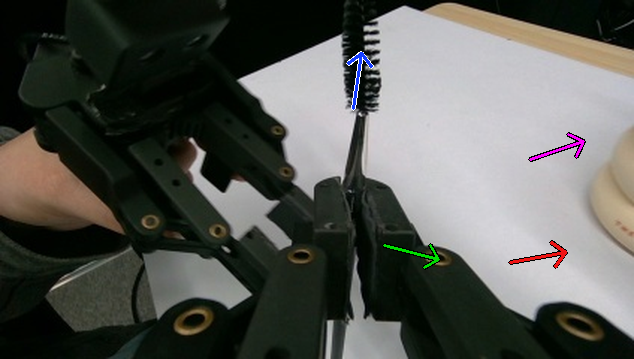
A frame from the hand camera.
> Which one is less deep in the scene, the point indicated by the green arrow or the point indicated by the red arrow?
The point indicated by the green arrow
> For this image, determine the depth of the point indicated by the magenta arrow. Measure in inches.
11.3 inches
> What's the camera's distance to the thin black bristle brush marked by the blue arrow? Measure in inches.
3.4 inches
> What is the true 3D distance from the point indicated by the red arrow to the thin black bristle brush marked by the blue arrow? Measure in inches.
9.0 inches
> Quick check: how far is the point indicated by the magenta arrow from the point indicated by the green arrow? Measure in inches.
12.1 inches
